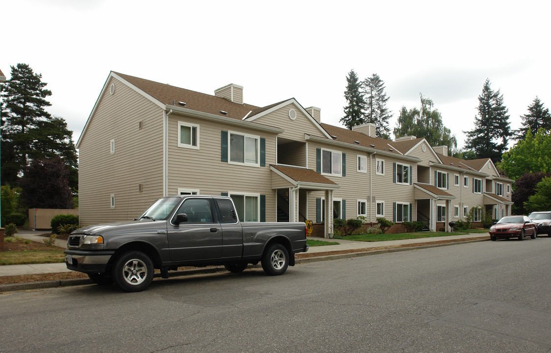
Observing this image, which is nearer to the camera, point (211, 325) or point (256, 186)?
point (211, 325)

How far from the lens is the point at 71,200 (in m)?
42.1

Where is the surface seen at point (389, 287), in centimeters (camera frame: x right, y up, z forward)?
(229, -222, 814)

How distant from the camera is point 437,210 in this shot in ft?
121

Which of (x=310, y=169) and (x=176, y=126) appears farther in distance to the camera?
(x=310, y=169)

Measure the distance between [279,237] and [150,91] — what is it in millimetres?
12116

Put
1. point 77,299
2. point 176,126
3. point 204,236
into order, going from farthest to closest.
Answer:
point 176,126
point 204,236
point 77,299

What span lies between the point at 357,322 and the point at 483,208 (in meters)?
44.2

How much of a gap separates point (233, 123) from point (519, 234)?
1729 centimetres

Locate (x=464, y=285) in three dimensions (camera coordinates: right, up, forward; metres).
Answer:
(3.89, -2.25, 8.39)

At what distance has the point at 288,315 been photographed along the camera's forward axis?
5855mm

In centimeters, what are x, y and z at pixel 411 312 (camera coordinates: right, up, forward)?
(204, -203, 611)

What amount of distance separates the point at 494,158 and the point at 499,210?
33.2m

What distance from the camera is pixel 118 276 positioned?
7.53 metres

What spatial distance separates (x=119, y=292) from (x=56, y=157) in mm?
37328

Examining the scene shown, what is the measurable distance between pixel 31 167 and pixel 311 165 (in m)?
28.6

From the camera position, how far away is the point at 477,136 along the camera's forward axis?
78.1m

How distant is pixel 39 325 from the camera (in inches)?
213

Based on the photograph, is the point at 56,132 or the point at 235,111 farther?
the point at 56,132

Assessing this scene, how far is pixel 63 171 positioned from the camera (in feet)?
127

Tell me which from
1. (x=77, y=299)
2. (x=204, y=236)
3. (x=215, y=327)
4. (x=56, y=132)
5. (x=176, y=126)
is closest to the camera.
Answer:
(x=215, y=327)

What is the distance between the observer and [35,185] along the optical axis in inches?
1484

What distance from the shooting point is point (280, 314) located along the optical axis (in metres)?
5.93
